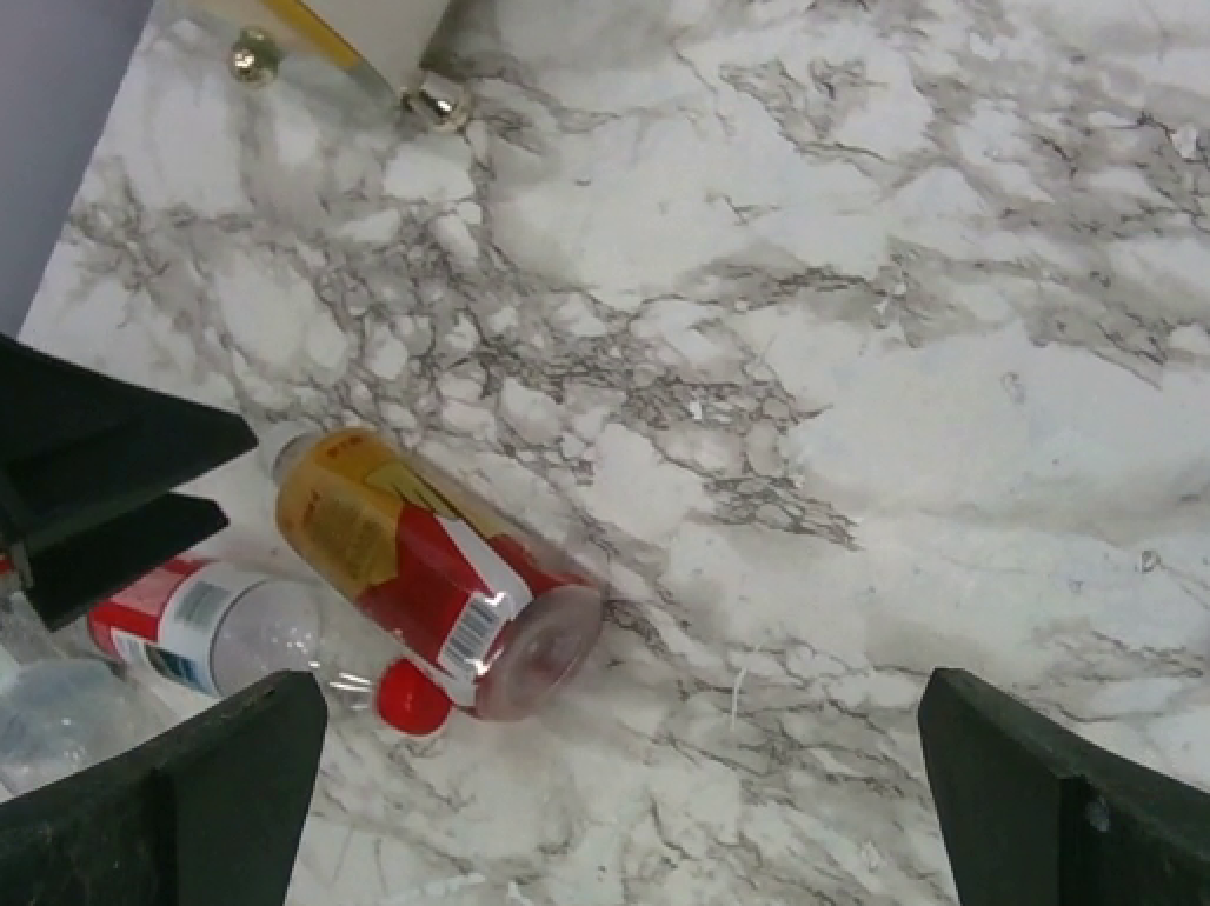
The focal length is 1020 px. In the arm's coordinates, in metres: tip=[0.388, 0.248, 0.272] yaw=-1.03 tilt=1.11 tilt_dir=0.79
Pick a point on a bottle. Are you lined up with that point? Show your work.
Bottle: pixel (483, 601)
Going straight down, the gripper lands at: (940, 717)
Offset right in the image ≈ -0.155 m
Offset up in the image ≈ 0.045 m
Image right, in the arm's axes = (cos(yaw), sin(yaw)) = (cos(-1.03), sin(-1.03)) = (0.515, -0.857)
Image up, in the arm's axes = (-sin(yaw), cos(yaw)) = (0.857, 0.515)
Move = offset right * image right + offset up * image up = -0.155 * (0.515, -0.857) + 0.045 * (0.857, 0.515) = (-0.041, 0.156) m
Goal = tip + move = (0.388, 0.248) + (-0.041, 0.156) = (0.347, 0.404) m
Distance to move = sqrt((-0.041)^2 + 0.156^2) = 0.161 m
Lined up (within 0.02 m)? 0.161 >= 0.02, so no
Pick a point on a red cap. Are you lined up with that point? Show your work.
Red cap: pixel (415, 707)
Going straight down, the gripper lands at: (940, 717)
Offset right in the image ≈ -0.207 m
Offset up in the image ≈ 0.007 m
Image right, in the arm's axes = (cos(yaw), sin(yaw)) = (cos(-1.03), sin(-1.03)) = (0.515, -0.857)
Image up, in the arm's axes = (-sin(yaw), cos(yaw)) = (0.857, 0.515)
Move = offset right * image right + offset up * image up = -0.207 * (0.515, -0.857) + 0.007 * (0.857, 0.515) = (-0.101, 0.181) m
Goal = tip + move = (0.388, 0.248) + (-0.101, 0.181) = (0.287, 0.429) m
Distance to move = sqrt((-0.101)^2 + 0.181^2) = 0.207 m
Lined up (within 0.02 m)? 0.207 >= 0.02, so no
